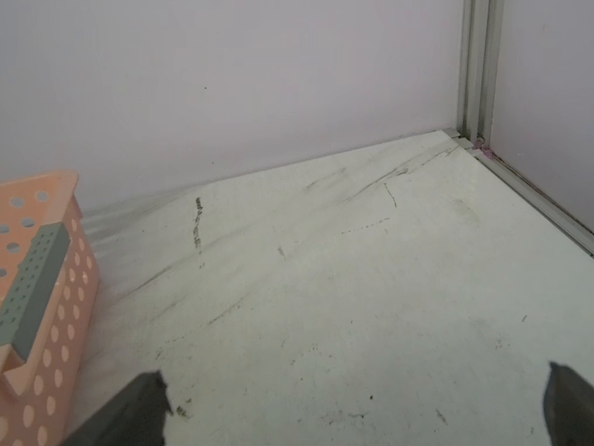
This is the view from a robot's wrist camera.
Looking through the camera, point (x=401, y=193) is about 36.2 centimeters away.
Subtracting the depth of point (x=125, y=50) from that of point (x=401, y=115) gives 9.5 centimeters.
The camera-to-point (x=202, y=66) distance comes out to 37.7 centimeters.
